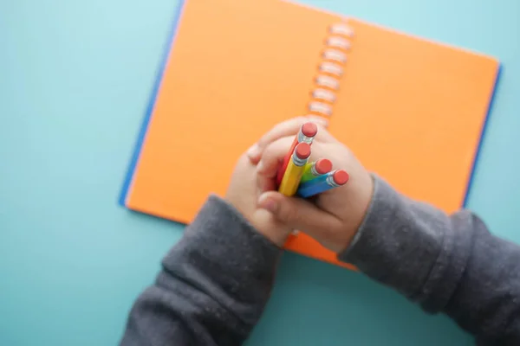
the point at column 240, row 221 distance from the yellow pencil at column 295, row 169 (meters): 0.077
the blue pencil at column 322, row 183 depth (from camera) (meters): 0.314
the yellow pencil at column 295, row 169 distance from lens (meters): 0.317
